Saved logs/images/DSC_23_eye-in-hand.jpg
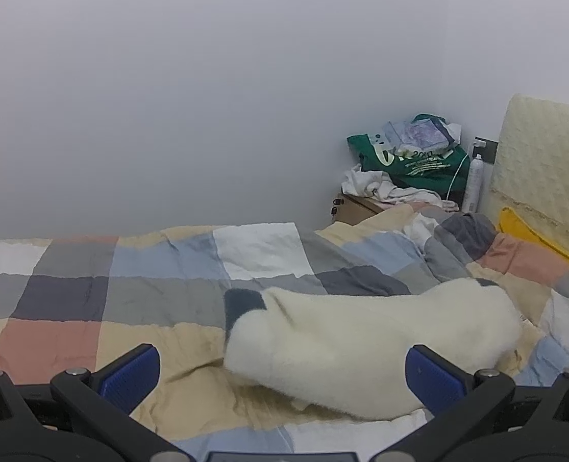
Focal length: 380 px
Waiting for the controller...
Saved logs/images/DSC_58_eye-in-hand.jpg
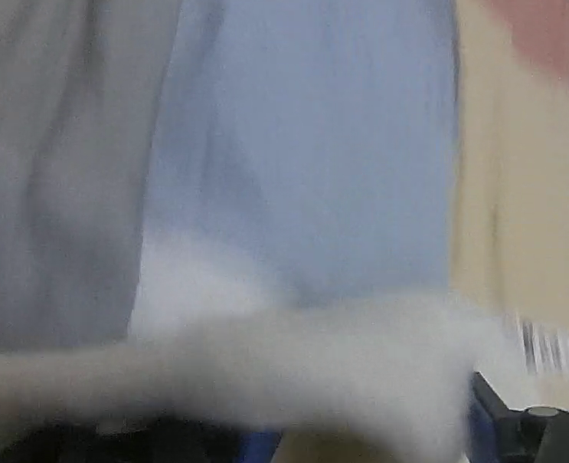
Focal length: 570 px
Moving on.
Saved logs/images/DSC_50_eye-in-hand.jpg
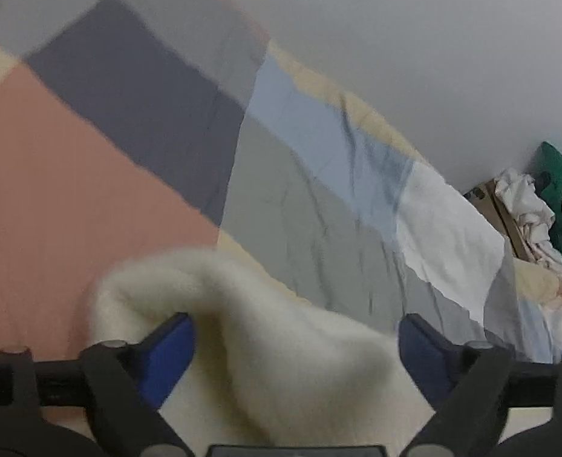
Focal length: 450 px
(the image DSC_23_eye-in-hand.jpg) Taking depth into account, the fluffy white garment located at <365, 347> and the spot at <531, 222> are 83.9 cm apart.
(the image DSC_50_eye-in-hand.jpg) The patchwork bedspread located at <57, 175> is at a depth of 23.7 cm.
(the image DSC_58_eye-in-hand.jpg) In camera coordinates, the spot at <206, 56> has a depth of 22.2 cm.
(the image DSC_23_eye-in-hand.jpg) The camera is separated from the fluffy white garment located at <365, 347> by 47.5 cm.
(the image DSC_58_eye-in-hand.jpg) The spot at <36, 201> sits 16.7 cm from the camera.
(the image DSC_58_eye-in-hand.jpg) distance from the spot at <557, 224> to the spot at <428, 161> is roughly 14.1 cm
